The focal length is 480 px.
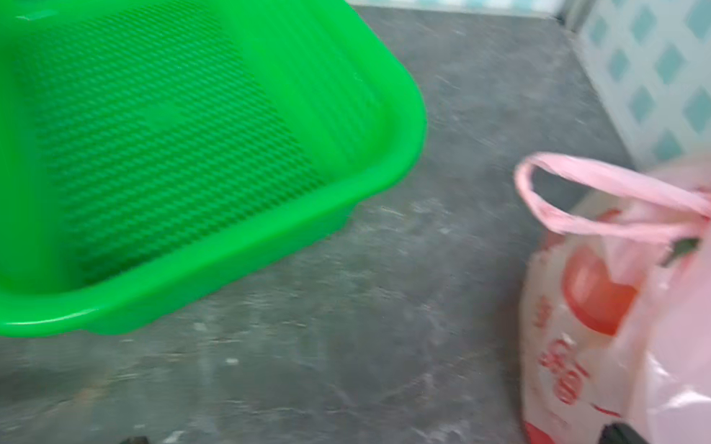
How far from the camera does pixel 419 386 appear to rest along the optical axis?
30.4 centimetres

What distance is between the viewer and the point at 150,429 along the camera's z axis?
0.274 meters

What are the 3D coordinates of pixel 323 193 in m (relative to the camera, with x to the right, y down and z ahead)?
(-0.017, -0.015, 0.261)

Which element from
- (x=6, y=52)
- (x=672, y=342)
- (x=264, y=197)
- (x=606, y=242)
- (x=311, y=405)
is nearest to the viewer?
(x=672, y=342)

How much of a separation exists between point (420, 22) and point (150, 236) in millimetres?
355

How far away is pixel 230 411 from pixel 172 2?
0.378 m

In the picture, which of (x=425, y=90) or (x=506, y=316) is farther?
(x=425, y=90)

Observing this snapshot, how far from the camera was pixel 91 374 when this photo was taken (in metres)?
0.287

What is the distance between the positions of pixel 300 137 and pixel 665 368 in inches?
11.67

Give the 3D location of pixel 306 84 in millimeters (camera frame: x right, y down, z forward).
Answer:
(-40, -107, 399)

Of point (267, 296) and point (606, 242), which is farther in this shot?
point (267, 296)

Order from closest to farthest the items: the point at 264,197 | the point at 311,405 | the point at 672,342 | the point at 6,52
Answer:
the point at 672,342
the point at 311,405
the point at 264,197
the point at 6,52

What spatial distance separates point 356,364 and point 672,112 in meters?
0.392

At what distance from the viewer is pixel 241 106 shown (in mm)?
411

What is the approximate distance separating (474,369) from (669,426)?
0.447ft

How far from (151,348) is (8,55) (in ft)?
0.920

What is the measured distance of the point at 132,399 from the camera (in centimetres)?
28.3

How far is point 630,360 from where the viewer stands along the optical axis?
19.9 centimetres

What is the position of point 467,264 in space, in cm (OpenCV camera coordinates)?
(8.4, 2.9, 35.8)

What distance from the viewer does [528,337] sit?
264mm

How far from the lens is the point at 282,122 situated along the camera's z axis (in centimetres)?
40.9

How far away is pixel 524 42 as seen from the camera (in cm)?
53.3

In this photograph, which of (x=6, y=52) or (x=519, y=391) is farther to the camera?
(x=6, y=52)
